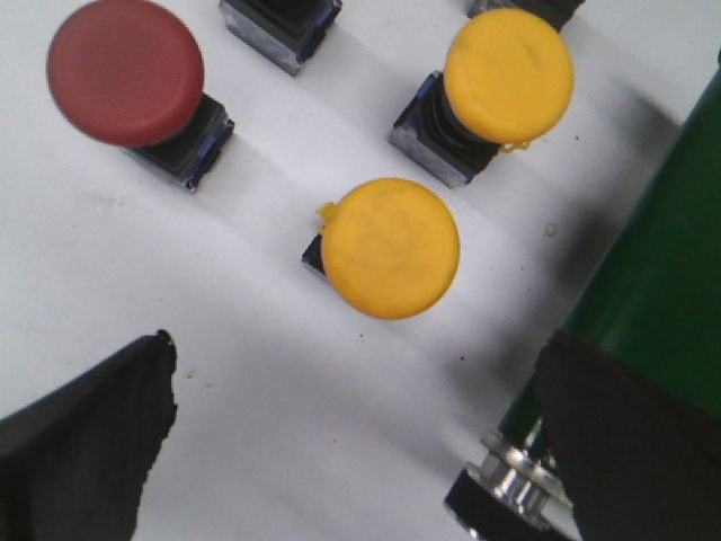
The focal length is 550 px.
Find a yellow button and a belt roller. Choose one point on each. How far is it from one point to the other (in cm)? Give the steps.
Yellow button: pixel (391, 247), depth ≈ 15.1 cm
Belt roller: pixel (513, 475), depth ≈ 15.7 cm
Gap in the image plane ≈ 7.3 cm
Depth gap = 15.7 - 15.1 = 0.6 cm
Straight-line distance = √(gap in the image plane² + depth gap²) = √(7.3² + 0.6²) = 7.3 cm
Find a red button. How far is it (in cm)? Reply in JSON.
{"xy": [125, 70], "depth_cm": 14.1}
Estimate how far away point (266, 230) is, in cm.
22.0
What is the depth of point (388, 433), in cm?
22.3
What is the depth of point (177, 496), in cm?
20.8
